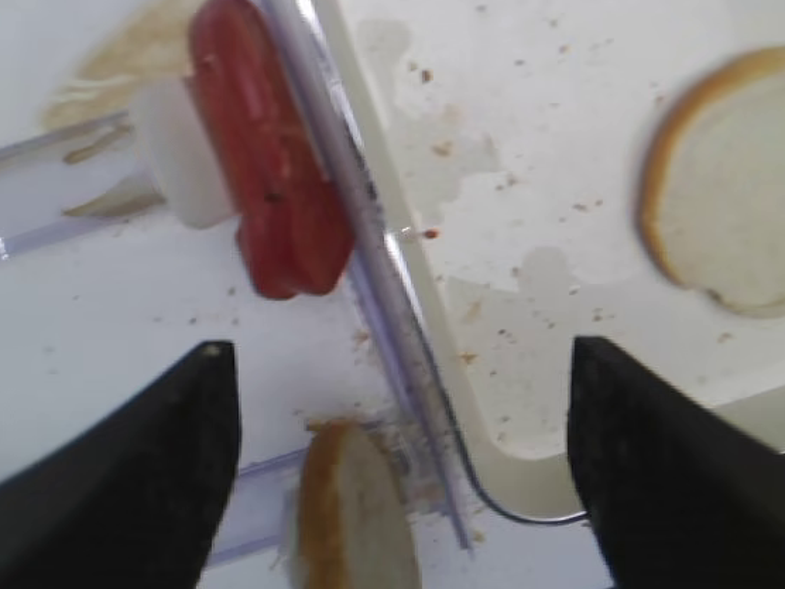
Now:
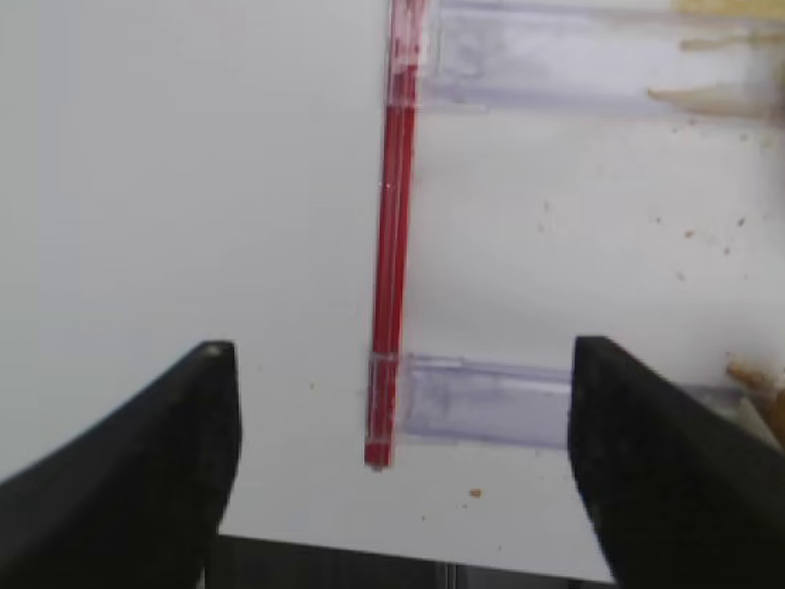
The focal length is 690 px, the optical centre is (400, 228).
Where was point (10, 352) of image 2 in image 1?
out of view
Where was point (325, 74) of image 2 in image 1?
out of view
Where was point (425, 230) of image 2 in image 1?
out of view
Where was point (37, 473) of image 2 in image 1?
on the gripper
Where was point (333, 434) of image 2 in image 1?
out of view
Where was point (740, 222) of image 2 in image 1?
[229, 291]
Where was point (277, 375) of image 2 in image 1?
out of view
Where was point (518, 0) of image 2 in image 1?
out of view
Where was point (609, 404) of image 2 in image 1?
on the gripper
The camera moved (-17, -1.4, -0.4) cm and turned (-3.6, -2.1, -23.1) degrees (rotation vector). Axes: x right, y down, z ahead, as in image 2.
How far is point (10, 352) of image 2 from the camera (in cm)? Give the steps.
In image 1: out of view, so can't triangulate
Depth ≈ 28.9 cm
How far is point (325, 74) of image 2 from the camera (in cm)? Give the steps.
In image 1: out of view, so can't triangulate
Depth ≈ 24.1 cm
